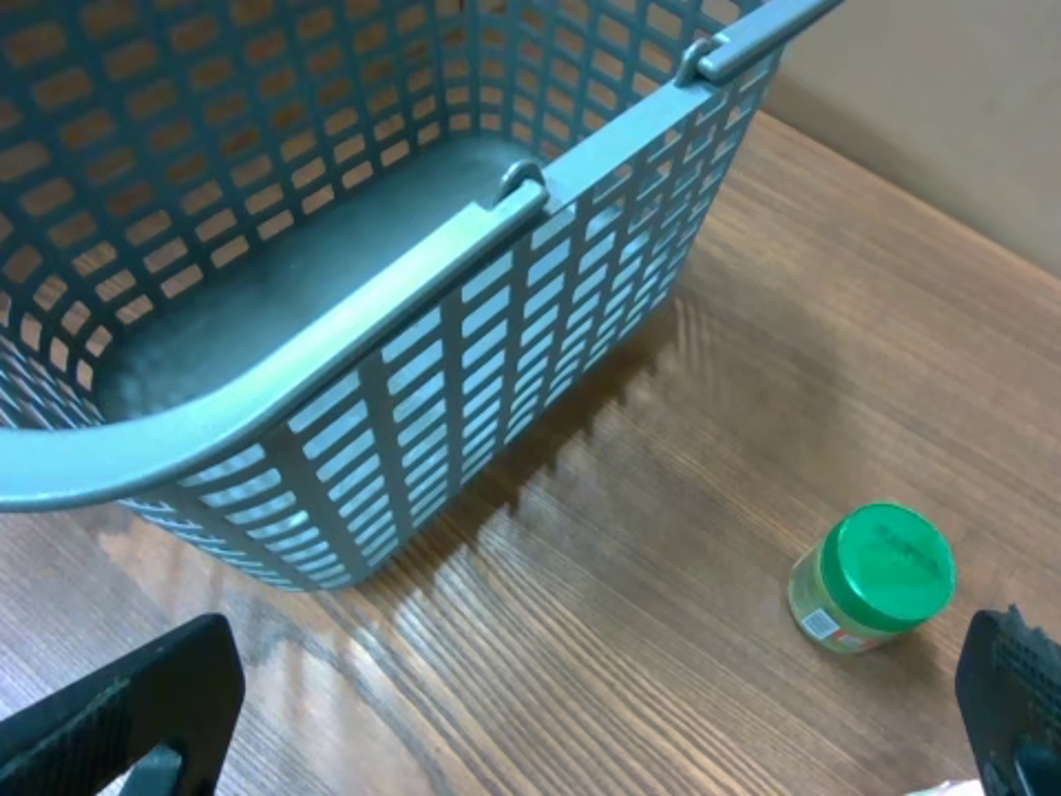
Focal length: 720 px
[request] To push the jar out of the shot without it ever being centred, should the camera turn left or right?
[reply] left
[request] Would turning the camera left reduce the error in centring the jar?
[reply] no
